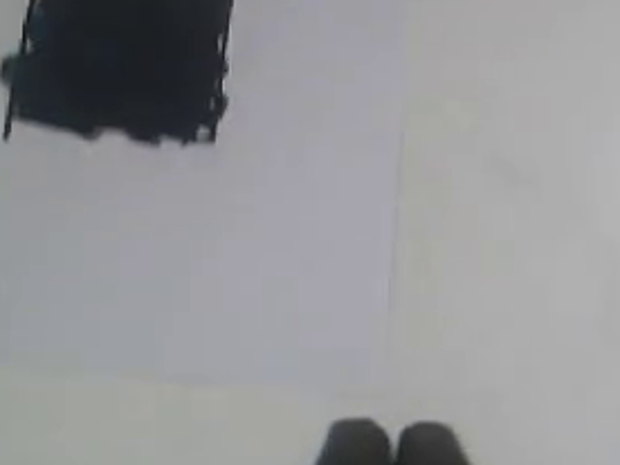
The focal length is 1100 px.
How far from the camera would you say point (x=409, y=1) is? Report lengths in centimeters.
About 41.5 cm
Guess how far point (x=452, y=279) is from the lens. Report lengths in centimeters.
About 37.4 cm
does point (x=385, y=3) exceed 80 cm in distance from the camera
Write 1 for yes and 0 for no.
0
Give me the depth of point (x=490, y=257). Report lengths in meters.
About 0.378 m
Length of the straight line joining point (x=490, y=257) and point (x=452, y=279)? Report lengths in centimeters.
About 1.6 cm
